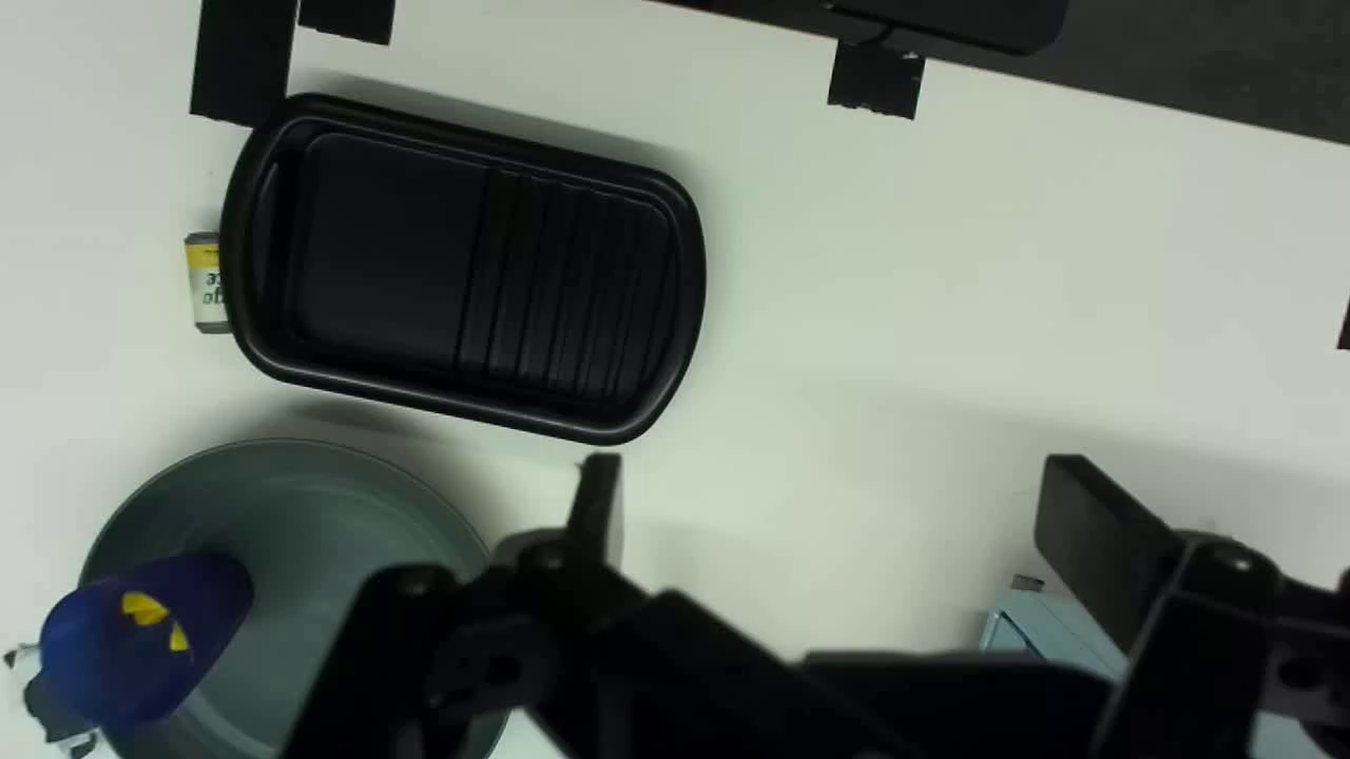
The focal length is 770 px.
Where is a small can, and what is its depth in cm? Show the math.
Position in the image: (204, 244)
Endpoints: (200, 232), (213, 333)
Size in pixels = sqrt((213 - 200)^2 + (333 - 232)^2) = 102 px
Actual size ≈ 5.4 cm
Depth = focal length * actual size / size in pixels = 770 * 5.4 / 102 = 40.8 cm
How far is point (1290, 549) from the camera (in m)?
0.481
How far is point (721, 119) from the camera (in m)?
0.430
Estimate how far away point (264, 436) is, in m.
0.456
